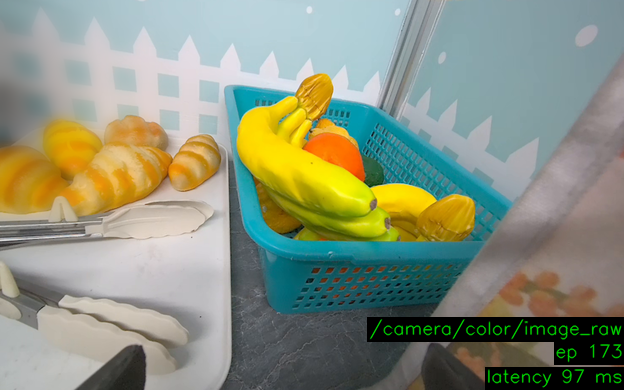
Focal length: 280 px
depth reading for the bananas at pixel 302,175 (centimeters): 17.2
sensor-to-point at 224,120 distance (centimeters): 45.9
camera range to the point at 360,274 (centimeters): 20.5
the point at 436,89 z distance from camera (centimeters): 43.1
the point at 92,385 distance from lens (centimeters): 6.7
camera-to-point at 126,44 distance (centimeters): 37.2
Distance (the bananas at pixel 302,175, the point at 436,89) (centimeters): 34.3
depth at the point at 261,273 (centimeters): 27.4
